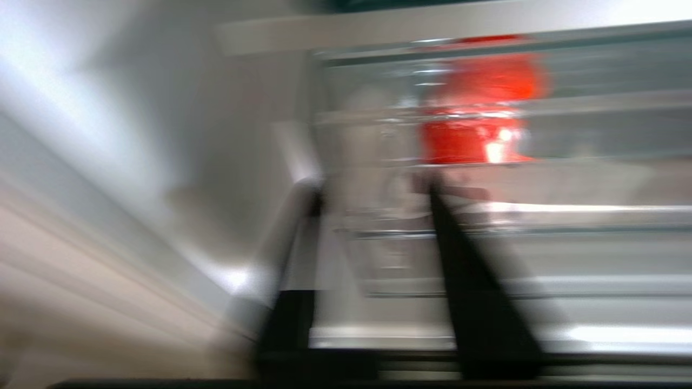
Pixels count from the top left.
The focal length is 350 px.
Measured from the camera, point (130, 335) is 30.4 cm away.
